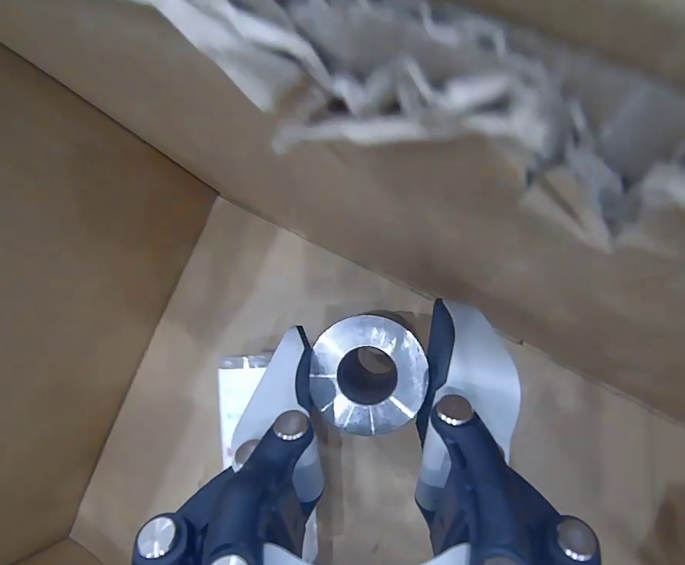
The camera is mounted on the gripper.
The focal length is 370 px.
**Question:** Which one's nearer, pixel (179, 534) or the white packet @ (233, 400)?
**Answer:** pixel (179, 534)

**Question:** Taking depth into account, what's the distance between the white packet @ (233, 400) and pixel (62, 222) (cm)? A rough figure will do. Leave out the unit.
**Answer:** 9

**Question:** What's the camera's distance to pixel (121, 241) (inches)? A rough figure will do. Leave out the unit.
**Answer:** 7

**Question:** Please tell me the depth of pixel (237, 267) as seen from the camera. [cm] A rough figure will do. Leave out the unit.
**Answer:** 21

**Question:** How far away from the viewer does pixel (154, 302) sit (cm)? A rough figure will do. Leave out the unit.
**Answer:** 21

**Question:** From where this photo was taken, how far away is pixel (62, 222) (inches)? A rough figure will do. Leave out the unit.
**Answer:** 6

